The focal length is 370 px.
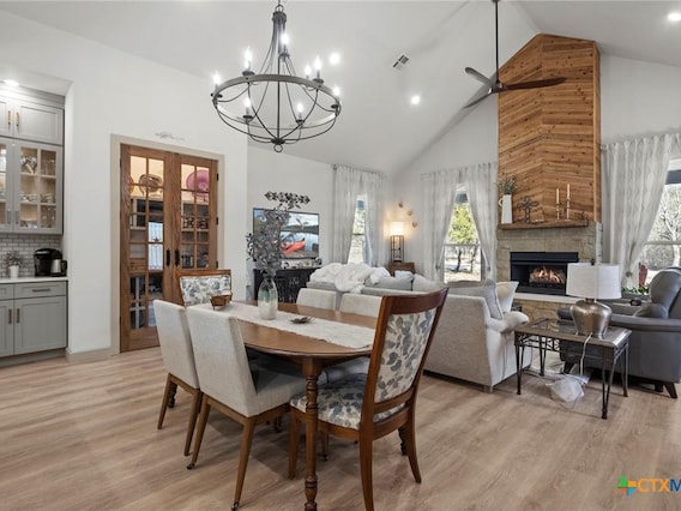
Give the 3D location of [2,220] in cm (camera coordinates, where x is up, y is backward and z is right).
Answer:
(37, -380, -349)

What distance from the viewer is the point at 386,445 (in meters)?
2.32

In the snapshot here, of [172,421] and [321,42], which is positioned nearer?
[172,421]

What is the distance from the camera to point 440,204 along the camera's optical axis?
8.11 m

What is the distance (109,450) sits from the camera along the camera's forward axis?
221 cm

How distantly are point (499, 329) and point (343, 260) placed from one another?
4.66m

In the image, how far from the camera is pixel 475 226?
25.3ft

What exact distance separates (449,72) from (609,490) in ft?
20.4

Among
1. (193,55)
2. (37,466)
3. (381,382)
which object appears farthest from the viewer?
(193,55)

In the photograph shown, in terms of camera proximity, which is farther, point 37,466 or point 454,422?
point 454,422

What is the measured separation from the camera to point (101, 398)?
2.93 m

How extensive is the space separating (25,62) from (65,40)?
45cm

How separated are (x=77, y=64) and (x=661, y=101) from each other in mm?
7836

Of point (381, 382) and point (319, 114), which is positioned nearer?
point (381, 382)

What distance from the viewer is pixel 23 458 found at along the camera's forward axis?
2.12 m

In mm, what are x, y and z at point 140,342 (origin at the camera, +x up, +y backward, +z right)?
(-1008, -4283, -2315)

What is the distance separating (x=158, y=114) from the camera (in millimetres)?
4322

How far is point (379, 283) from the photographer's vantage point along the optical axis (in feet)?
12.6

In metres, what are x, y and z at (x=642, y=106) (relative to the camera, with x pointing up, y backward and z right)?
(2.34, -5.92, 4.72)

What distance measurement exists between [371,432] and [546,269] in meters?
5.95

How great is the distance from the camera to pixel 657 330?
309cm

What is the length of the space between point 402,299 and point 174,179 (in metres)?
3.86

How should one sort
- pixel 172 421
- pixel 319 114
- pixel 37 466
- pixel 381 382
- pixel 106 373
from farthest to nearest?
1. pixel 319 114
2. pixel 106 373
3. pixel 172 421
4. pixel 37 466
5. pixel 381 382
